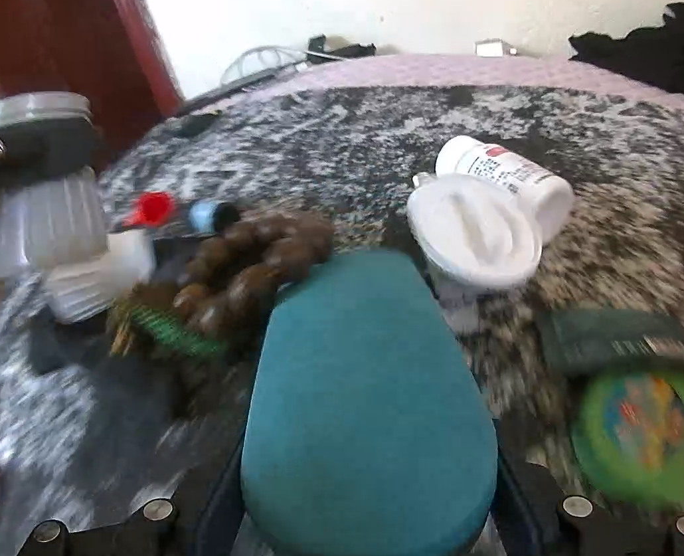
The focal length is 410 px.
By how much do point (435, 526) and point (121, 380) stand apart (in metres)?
0.201

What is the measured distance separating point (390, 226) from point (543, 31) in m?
0.492

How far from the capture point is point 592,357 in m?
0.141

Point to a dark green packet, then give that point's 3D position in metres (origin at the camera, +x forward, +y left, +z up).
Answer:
(616, 342), at (0.140, -0.113, -0.024)

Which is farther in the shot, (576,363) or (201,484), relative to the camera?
(576,363)

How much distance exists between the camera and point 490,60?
0.443 m

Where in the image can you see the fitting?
(38,206)

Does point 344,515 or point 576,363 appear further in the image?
point 576,363

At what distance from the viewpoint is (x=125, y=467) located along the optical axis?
0.549 feet

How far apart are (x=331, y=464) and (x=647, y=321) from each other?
0.512 ft

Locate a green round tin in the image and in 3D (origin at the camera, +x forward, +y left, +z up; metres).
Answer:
(639, 432), at (0.112, -0.109, -0.053)

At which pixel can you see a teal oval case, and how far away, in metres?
(364, 378), 0.107 metres

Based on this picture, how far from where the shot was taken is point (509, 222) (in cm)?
16.3

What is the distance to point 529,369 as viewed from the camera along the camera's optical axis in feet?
0.519

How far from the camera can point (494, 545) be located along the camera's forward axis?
11.4 cm

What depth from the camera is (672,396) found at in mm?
115

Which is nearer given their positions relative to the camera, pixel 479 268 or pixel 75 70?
pixel 479 268

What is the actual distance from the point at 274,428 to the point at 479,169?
17.5cm

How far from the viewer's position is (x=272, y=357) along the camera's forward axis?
0.121 metres

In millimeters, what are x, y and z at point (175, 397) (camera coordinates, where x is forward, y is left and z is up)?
(190, 86, -59)

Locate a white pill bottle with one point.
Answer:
(510, 176)

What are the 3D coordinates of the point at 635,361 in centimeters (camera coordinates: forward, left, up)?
(12.8, -11.5, -3.0)
